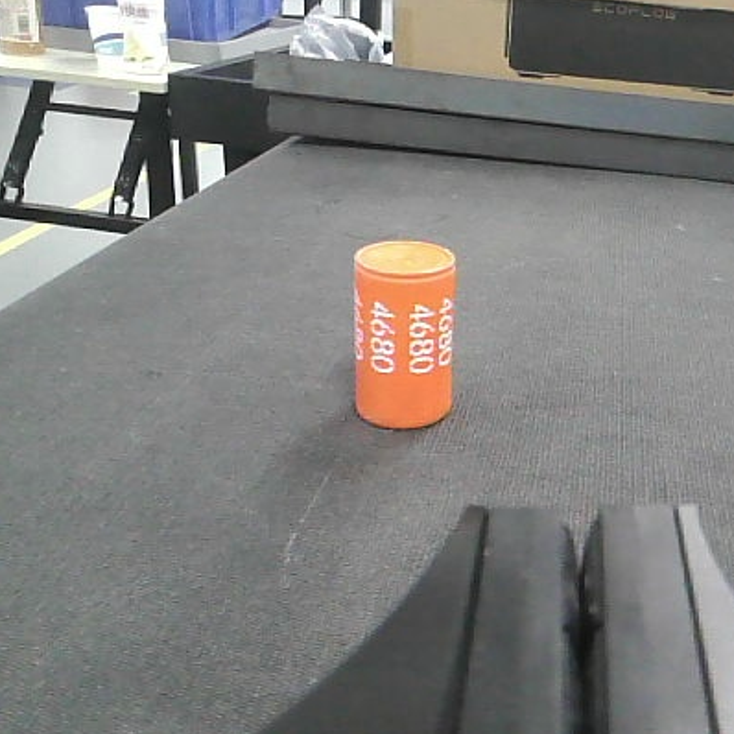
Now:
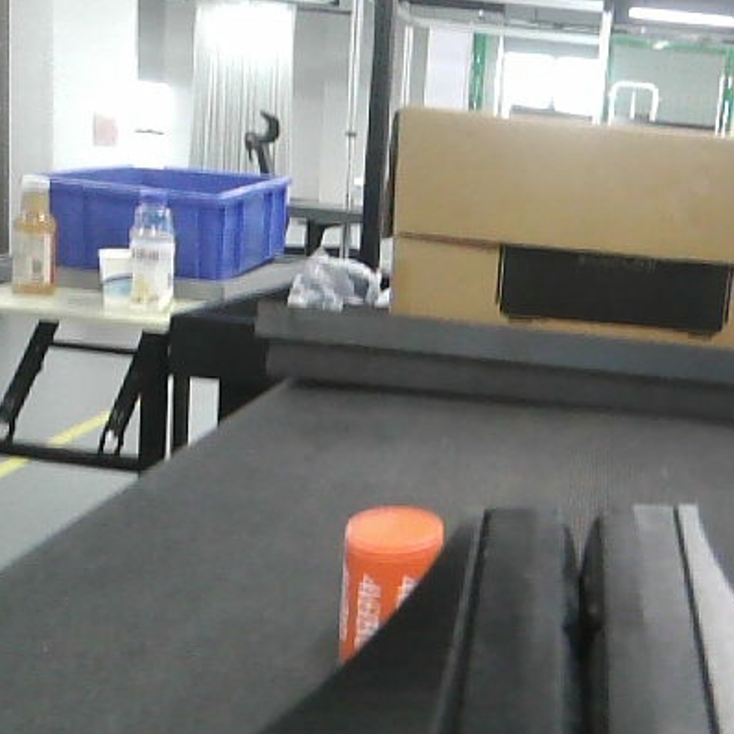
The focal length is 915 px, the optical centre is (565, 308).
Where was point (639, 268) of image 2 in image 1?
[658, 17]
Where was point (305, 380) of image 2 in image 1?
[308, 138]
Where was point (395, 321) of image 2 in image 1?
[399, 74]
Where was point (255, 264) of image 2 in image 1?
[251, 26]
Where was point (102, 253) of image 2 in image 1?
[89, 11]
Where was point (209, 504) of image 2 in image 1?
[218, 249]
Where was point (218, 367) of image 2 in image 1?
[220, 129]
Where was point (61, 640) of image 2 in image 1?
[78, 366]
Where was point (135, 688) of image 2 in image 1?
[155, 408]
